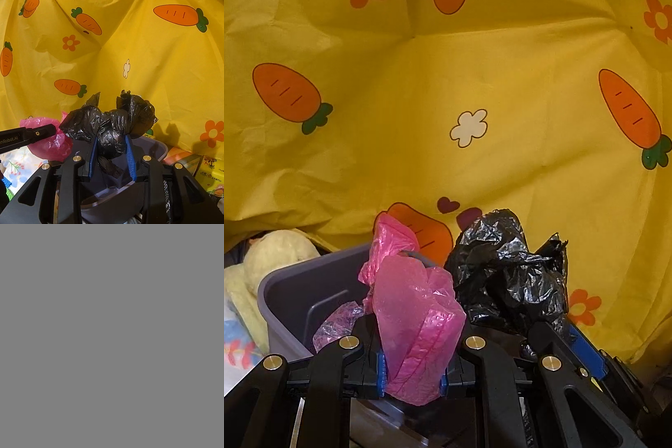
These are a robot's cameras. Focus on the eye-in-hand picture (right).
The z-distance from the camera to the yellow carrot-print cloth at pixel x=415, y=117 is 41 centimeters.
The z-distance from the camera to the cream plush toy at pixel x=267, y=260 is 27 centimeters.
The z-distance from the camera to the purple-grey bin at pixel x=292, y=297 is 20 centimeters.
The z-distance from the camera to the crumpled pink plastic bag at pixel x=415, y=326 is 7 centimeters.
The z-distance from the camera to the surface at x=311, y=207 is 45 centimeters.
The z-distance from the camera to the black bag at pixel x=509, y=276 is 16 centimeters.
